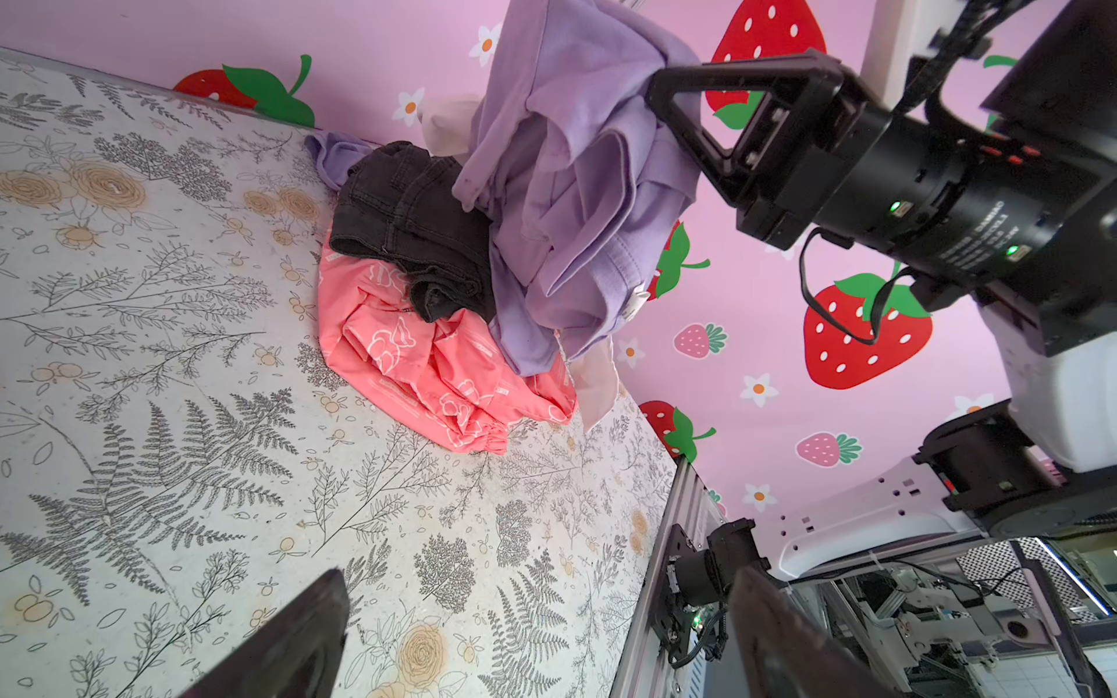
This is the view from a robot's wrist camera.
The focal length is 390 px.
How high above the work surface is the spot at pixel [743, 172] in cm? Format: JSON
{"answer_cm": 33.2}
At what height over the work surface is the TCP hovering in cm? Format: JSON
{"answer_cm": 24.4}
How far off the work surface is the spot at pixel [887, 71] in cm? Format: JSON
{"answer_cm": 39.3}
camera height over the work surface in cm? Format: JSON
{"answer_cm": 31.9}
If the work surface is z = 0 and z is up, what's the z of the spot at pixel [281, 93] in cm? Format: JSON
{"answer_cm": 2.6}
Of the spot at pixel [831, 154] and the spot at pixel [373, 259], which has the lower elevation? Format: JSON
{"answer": "spot at pixel [373, 259]"}
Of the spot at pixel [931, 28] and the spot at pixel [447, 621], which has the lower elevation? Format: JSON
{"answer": "spot at pixel [447, 621]"}
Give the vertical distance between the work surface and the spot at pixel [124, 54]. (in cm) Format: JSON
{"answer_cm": 2.0}
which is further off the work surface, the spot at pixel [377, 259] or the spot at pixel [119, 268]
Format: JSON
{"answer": "spot at pixel [377, 259]"}
